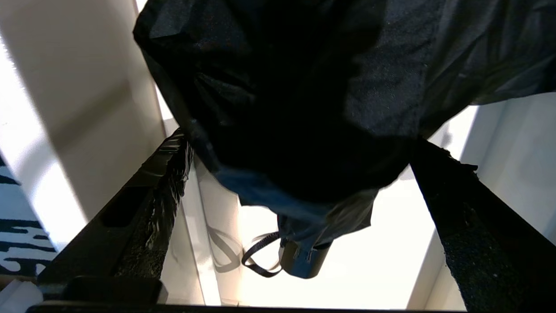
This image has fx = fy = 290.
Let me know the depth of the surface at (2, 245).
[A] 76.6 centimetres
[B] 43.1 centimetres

A

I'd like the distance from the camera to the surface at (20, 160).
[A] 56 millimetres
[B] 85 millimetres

B

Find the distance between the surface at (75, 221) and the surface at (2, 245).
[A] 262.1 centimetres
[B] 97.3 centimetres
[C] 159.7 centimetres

B

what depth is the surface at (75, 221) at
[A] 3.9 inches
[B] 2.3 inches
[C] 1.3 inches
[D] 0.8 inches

A

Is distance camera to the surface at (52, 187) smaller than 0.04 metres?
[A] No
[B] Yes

A

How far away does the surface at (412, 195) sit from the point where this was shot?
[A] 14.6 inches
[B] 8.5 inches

B

